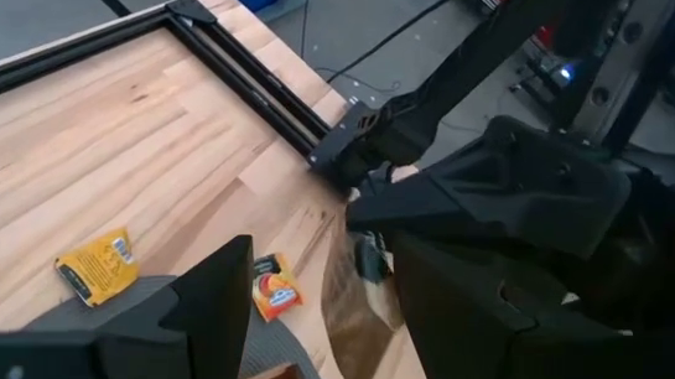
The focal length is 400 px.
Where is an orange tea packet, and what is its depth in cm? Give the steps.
Position in the image: (276, 292)
Endpoints: (259, 259), (283, 309)
Apparent size = √((283 − 259)² + (309 − 259)²) = 55 px
Actual size ≈ 6.8 cm
Distance = focal length × actual size ÷ apparent size = 400 × 6.8 ÷ 55 = 49.5 cm
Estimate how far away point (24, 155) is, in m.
0.425
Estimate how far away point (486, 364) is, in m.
0.065
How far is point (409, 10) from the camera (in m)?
3.341
